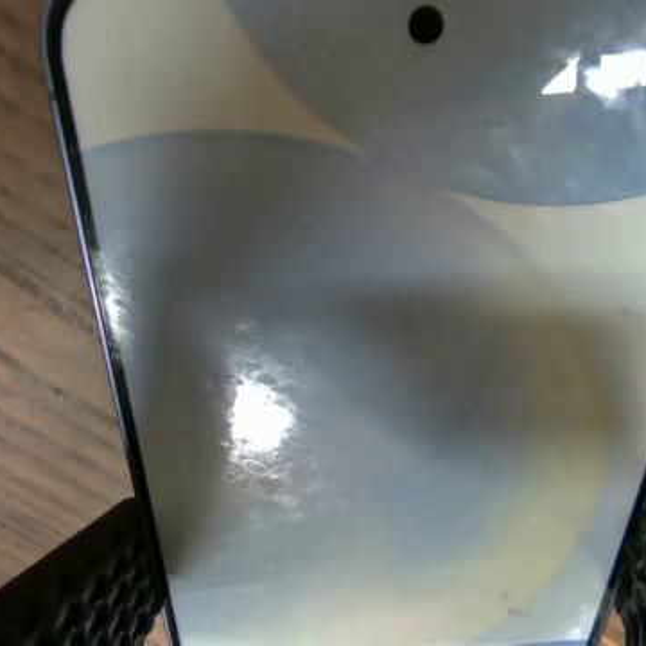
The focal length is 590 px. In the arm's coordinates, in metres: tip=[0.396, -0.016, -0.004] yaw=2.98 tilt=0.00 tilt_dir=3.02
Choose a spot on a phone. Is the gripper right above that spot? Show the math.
Phone: pixel (413, 194)
Going straight down, the gripper lands at: (360, 530)
Gap right in the image ≈ 0.006 m
Gap up in the image ≈ 0.057 m
Image right, in the arm's axes = (cos(yaw), sin(yaw)) = (cos(2.98), sin(2.98)) = (-0.987, 0.161)
Image up, in the arm's axes = (-sin(yaw), cos(yaw)) = (-0.161, -0.987)
Move = gap right × image right + gap up × image up = 0.006 × (-0.987, 0.161) + 0.057 × (-0.161, -0.987) = (-0.015, -0.055) m
Target = tip + move = (0.396, -0.016) + (-0.015, -0.055) = (0.381, -0.071) m
Distance to move = √((-0.015)² + (-0.055)²) = 0.057 m
Lined up (within 0.02 m)? 0.057 ≥ 0.02, so no
